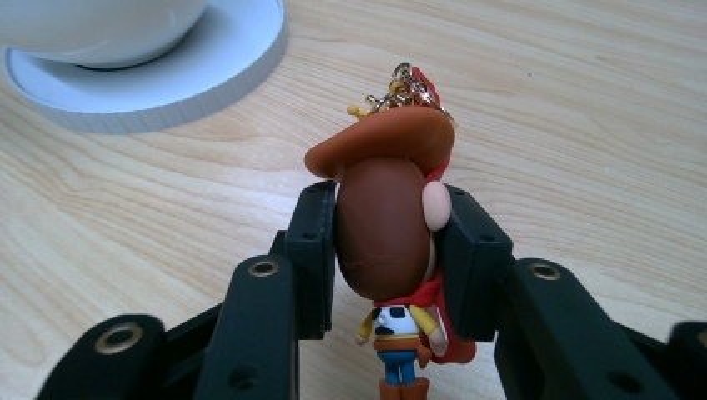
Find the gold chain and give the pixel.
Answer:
(401,89)

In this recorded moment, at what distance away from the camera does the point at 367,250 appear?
0.09 m

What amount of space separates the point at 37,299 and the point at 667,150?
30.5cm

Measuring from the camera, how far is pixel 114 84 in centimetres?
19.7

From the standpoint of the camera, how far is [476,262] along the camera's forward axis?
0.07 meters

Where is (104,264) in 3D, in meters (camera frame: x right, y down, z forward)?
(-0.106, 0.028, 0.154)

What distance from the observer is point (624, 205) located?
172 millimetres

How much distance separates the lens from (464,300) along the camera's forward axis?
0.253 ft

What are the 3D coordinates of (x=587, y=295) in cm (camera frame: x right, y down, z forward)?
(4.1, 1.7, 6.3)

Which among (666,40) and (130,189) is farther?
(666,40)

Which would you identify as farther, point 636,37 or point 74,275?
point 636,37

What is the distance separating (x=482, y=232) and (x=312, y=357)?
0.09 m

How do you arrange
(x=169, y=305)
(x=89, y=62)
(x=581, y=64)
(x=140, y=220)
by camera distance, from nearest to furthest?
(x=169, y=305)
(x=140, y=220)
(x=89, y=62)
(x=581, y=64)

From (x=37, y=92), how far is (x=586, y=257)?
0.29 m

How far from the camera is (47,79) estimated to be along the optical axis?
0.20 metres

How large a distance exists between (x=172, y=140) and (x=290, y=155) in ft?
0.21

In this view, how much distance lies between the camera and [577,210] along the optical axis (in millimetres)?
170

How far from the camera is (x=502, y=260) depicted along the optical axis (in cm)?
7.4
